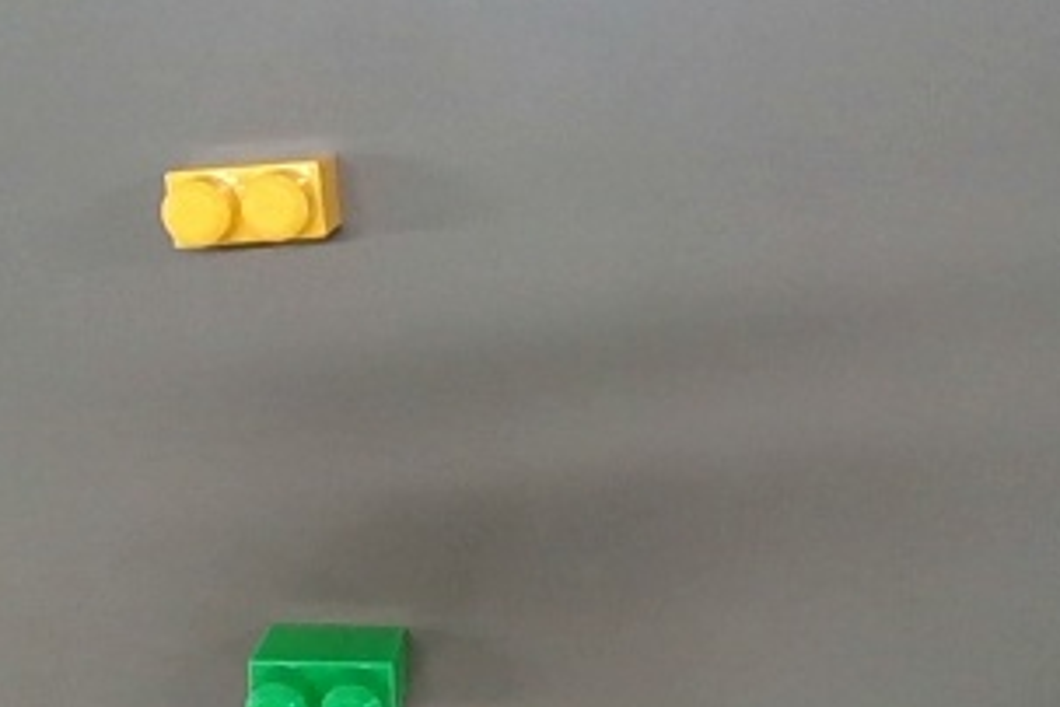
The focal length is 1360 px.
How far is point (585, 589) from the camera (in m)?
0.606
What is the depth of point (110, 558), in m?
0.610
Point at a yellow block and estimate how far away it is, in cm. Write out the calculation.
Location: (218, 201)
Edge pixels: (161, 211), (336, 197)
Size in the image = √((336 − 161)² + (211 − 197)²) = 176 px
Actual size ≈ 6.8 cm
Distance = focal length × actual size / size in the image = 1360 × 6.8 / 176 = 52.5 cm
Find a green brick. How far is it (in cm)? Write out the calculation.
Location: (309, 673)
Edge pixels: (250, 682), (404, 682)
Size in the image = 404 − 250 = 154 px
Actual size ≈ 6.5 cm
Distance = focal length × actual size / size in the image = 1360 × 6.5 / 154 = 57.4 cm
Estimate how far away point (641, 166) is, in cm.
57.1
